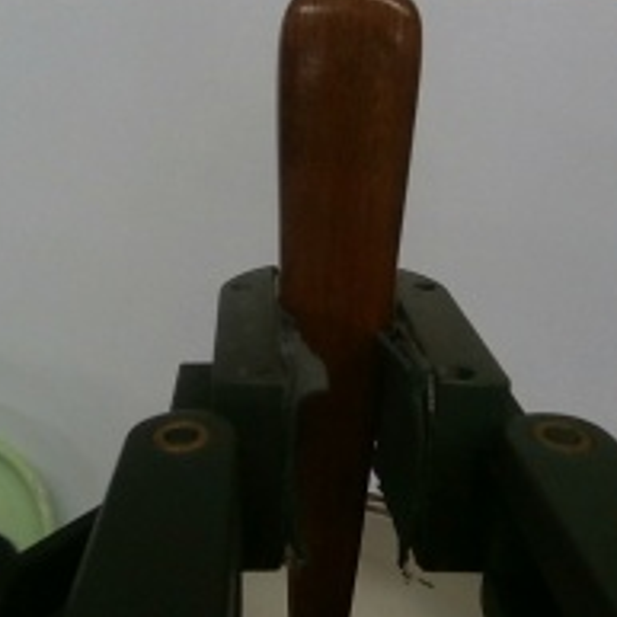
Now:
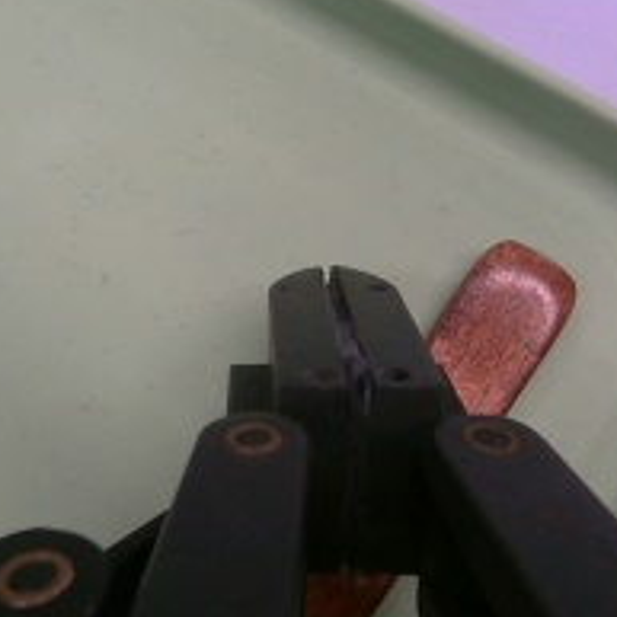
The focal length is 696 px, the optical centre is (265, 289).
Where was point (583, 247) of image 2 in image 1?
out of view
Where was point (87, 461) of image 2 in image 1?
out of view
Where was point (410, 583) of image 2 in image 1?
on the gripper
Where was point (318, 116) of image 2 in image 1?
out of view
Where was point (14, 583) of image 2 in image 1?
on the gripper
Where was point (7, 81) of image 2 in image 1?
out of view
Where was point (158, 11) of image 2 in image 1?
out of view
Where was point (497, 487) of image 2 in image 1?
on the gripper
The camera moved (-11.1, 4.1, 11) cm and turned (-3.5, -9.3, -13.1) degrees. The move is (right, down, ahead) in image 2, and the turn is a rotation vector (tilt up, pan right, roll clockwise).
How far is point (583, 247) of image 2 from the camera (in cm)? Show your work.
Same point in image 1: out of view, so can't triangulate
Depth ~ 11.2 cm
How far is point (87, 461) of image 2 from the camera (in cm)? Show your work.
Same point in image 1: out of view, so can't triangulate
Depth ~ 11.0 cm
